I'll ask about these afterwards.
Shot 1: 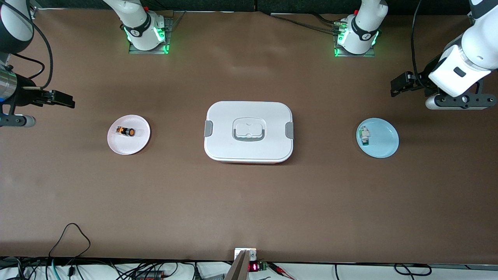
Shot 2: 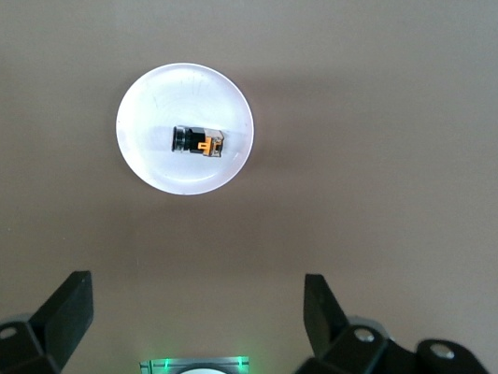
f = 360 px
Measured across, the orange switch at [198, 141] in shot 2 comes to 0.035 meters.
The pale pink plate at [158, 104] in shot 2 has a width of 0.186 meters.
